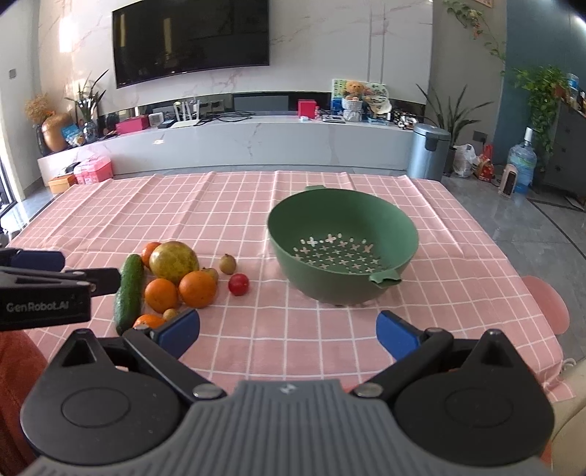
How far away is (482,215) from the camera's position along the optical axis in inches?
53.26

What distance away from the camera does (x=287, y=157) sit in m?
1.792

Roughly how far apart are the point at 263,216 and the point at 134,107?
80.58 inches

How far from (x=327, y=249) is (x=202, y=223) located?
0.234m

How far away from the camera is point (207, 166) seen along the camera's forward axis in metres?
1.819

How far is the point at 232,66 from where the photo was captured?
5.075ft

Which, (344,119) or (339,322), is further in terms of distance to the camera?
(344,119)

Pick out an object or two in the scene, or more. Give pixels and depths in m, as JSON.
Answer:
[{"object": "empty green colander", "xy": [342, 252], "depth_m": 0.420}]

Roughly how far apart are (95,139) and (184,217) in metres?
2.040

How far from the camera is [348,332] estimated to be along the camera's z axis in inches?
11.97

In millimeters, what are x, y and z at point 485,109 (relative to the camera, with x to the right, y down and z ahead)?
(1671, -1171, 1666)

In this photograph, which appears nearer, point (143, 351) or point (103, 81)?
point (143, 351)

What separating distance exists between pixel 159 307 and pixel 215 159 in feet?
5.512

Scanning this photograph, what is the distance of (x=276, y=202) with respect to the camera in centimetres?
54.6

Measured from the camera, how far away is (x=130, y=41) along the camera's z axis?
1329mm

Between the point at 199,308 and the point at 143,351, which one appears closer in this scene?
the point at 143,351

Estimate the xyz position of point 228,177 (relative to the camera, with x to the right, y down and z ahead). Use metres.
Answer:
(-0.151, -0.172, 0.654)

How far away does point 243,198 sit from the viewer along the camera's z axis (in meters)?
0.566
